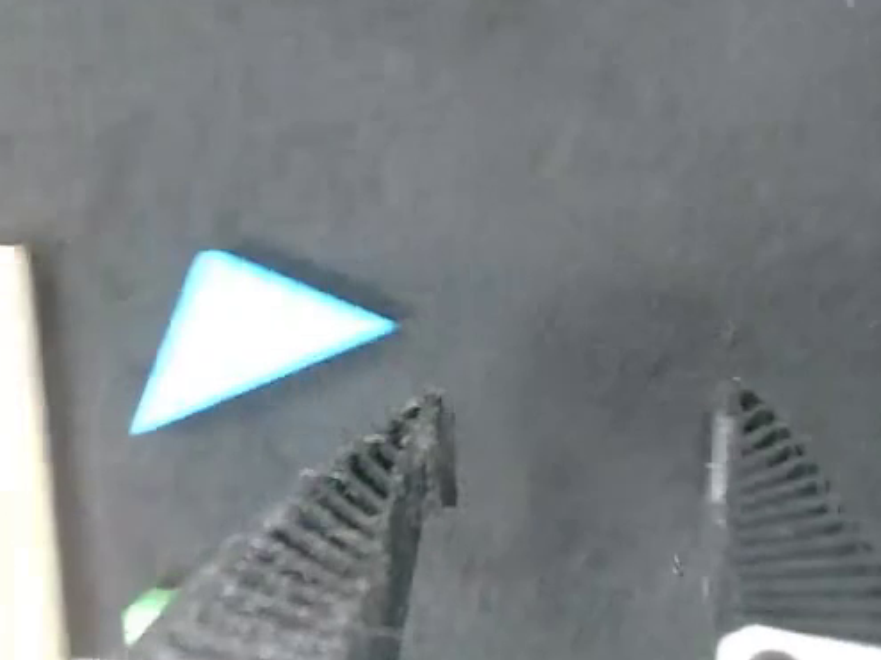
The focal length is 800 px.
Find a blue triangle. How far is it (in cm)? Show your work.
Pixel: (251, 337)
Endpoints: (211, 252), (265, 383)
Size in pixels = √((265 − 211)² + (383 − 252)²) = 142 px
Actual size ≈ 2.4 cm
Depth = focal length × actual size / size in pixels = 800 × 2.4 / 142 = 13.5 cm
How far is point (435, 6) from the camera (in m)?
0.14
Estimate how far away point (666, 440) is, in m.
0.15
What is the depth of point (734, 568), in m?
0.09
